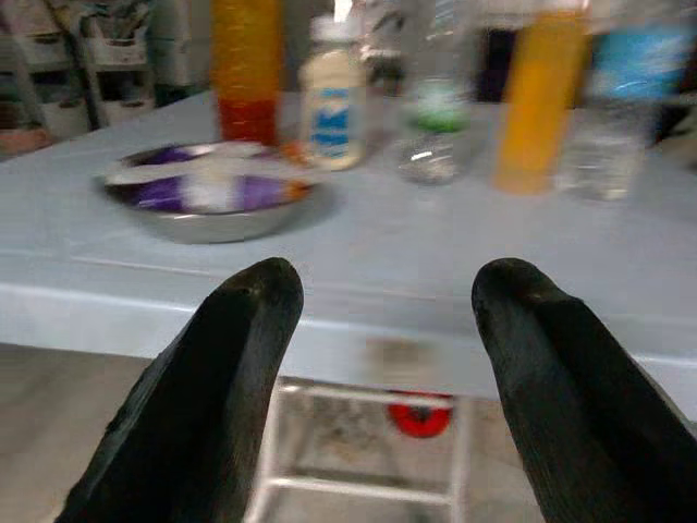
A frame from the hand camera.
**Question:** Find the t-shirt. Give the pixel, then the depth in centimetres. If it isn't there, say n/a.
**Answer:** n/a

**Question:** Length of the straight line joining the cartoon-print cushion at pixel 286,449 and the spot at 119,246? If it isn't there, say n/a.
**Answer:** n/a

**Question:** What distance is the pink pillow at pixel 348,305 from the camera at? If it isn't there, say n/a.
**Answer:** n/a

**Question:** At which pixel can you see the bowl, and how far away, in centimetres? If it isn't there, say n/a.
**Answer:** 223,227, 27 cm

